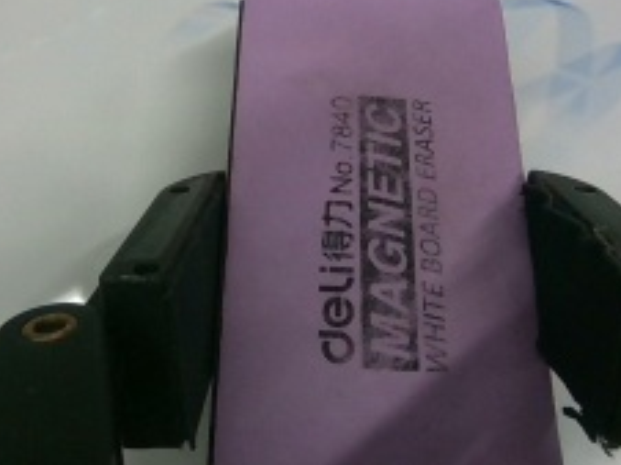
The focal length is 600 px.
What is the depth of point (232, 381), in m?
0.077
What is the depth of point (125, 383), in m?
0.070
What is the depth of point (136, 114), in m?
0.138
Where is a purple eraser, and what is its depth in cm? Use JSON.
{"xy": [386, 427], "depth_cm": 7.7}
